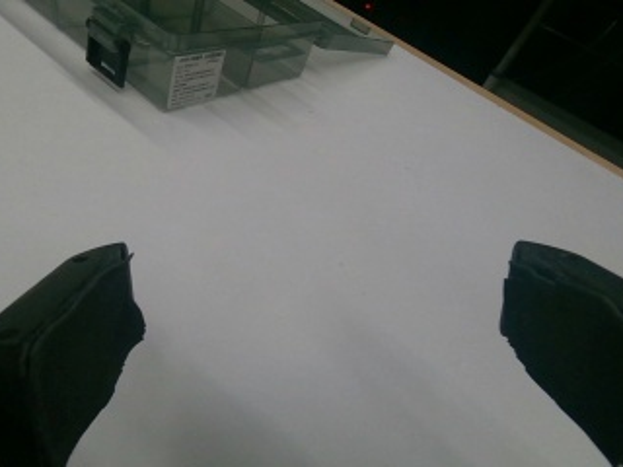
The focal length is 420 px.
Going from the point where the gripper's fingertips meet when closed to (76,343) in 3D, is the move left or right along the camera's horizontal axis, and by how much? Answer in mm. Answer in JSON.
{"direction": "left", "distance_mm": 39}

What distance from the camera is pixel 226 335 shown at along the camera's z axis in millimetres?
146

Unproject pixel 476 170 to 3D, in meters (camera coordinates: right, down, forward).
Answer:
(0.115, -0.044, 0.305)

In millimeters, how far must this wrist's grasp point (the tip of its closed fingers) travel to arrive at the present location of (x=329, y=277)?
70

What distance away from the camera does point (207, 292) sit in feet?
0.507

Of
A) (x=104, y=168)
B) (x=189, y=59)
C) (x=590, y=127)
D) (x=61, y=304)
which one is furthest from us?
(x=590, y=127)

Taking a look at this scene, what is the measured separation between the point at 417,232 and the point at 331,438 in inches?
4.89

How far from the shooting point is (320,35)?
29.0 cm

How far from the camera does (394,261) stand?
20.4 centimetres

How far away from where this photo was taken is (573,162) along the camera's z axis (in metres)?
0.392

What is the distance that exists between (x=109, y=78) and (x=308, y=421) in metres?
0.193

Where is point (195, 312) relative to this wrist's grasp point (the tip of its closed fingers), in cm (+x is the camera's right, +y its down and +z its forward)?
(-4.2, 2.1, 3.5)

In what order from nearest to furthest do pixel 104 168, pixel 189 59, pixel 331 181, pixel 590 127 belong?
pixel 104 168
pixel 189 59
pixel 331 181
pixel 590 127

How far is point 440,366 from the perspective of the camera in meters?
0.170

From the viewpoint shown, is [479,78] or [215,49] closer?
[215,49]

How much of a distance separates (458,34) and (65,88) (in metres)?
1.685

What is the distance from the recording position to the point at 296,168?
0.228 meters

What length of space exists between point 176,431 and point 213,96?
0.602 ft

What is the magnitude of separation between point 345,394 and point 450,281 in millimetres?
90

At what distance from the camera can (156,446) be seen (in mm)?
114

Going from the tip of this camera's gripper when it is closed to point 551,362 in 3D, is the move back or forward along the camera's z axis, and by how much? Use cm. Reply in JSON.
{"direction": "back", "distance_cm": 3.1}

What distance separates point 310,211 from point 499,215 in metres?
0.135

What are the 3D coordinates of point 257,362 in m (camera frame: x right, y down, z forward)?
(-0.018, 0.044, 0.143)

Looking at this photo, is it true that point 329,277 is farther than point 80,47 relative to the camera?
No

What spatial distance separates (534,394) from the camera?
17.9cm

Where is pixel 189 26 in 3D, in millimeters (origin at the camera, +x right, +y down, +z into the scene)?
(-77, -131, 262)

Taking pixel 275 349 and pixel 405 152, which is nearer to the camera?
pixel 275 349
